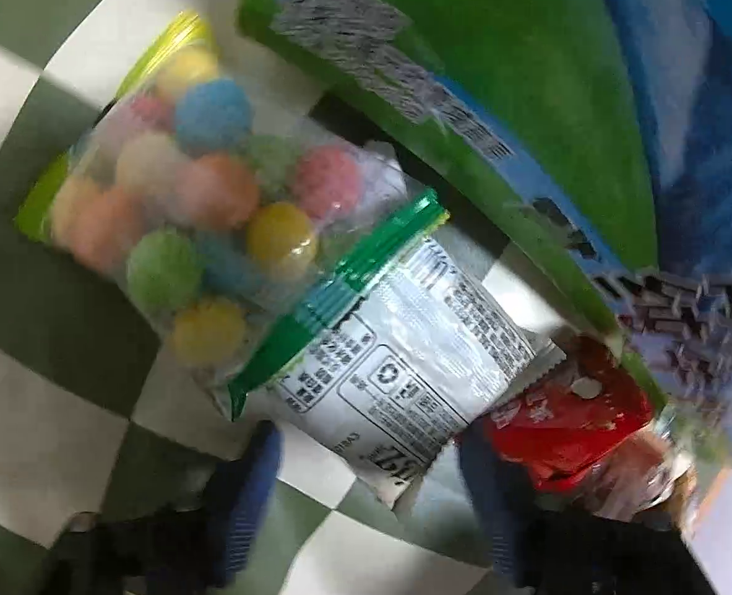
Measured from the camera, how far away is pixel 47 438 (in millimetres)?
90

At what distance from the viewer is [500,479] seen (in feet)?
0.298

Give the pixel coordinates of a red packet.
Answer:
(562, 428)

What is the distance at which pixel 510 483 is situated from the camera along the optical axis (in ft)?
0.294

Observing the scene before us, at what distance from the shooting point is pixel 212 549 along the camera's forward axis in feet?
0.218

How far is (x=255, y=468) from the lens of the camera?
3.72 inches

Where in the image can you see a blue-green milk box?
[488,62]

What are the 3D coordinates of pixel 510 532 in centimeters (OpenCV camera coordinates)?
(3.7, 5.8, 7.7)

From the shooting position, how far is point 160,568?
5.5 centimetres

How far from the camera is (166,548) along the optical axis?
62 mm

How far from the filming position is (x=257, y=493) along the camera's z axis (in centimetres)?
9.1
